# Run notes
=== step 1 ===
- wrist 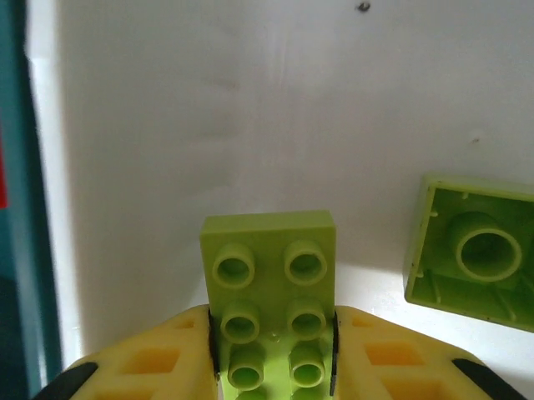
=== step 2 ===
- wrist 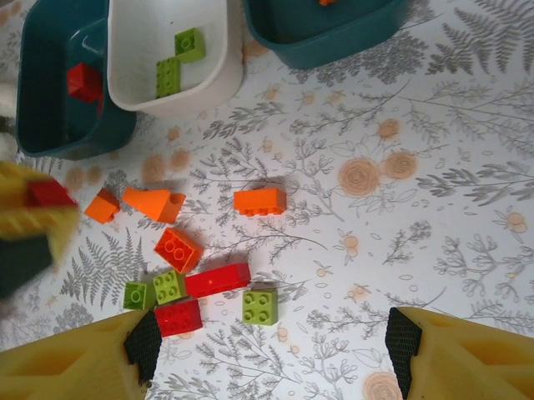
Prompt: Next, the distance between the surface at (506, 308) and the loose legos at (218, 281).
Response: 25.7 centimetres

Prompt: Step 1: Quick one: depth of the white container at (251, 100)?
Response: 9.9 centimetres

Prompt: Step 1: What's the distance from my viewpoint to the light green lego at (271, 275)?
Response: 7.5 centimetres

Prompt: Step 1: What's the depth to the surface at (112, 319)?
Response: 6.8 centimetres

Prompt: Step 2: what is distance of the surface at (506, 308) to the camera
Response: 26.7 centimetres

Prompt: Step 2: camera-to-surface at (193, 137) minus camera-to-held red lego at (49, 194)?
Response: 17.6 centimetres

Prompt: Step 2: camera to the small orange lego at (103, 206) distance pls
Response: 41.7 centimetres

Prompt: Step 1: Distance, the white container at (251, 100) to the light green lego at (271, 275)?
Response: 5.4 centimetres

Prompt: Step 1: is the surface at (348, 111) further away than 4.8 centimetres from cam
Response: Yes

